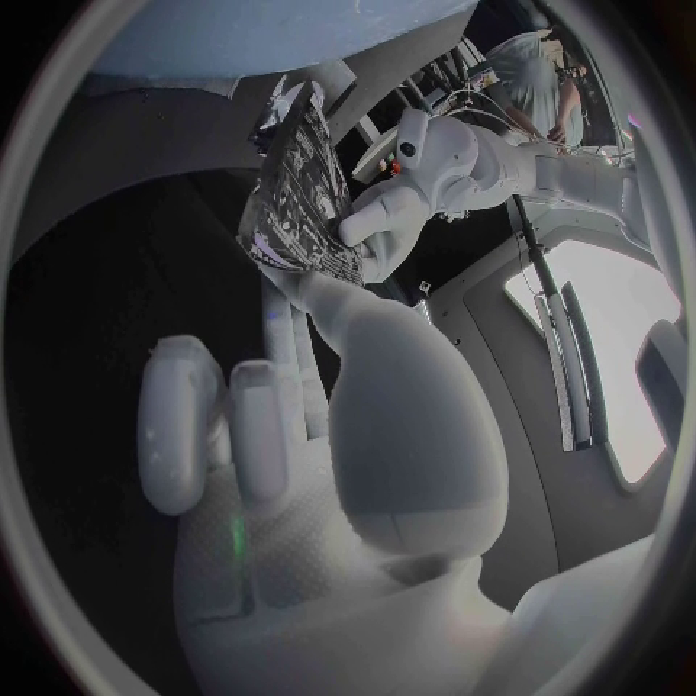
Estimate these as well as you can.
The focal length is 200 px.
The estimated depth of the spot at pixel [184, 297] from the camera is 0.43 m.
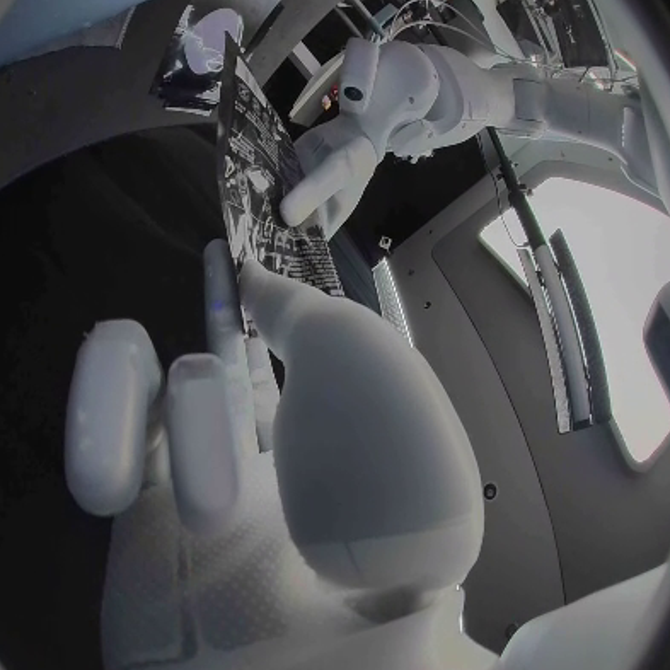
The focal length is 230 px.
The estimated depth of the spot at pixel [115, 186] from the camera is 0.43 m.
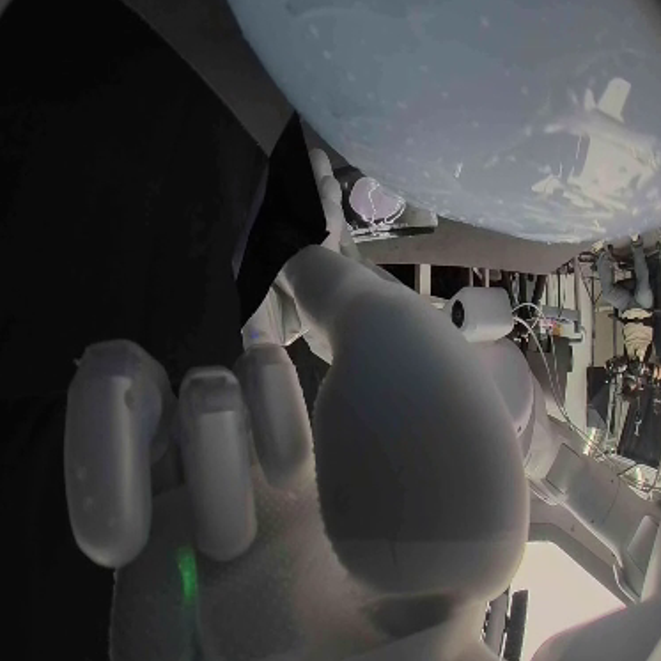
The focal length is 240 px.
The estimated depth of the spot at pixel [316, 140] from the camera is 0.25 m.
